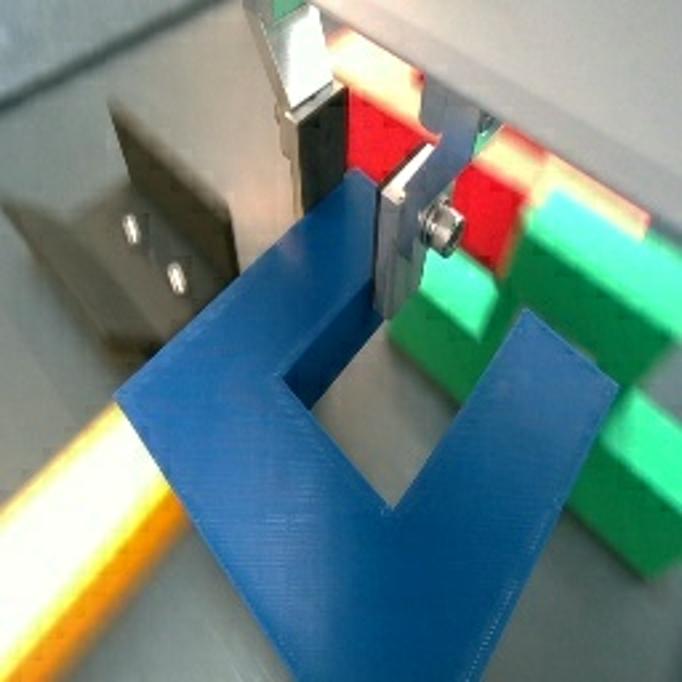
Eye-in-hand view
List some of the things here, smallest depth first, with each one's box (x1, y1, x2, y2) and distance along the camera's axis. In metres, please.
1. green plastic block: [509, 192, 682, 384]; 0.149 m
2. yellow block: [0, 405, 186, 682]; 0.164 m
3. green plastic block: [570, 389, 682, 578]; 0.181 m
4. green plastic block: [389, 250, 512, 402]; 0.213 m
5. red block: [453, 128, 546, 277]; 0.252 m
6. black metal bracket: [3, 104, 240, 354]; 0.273 m
7. red block: [346, 93, 424, 181]; 0.299 m

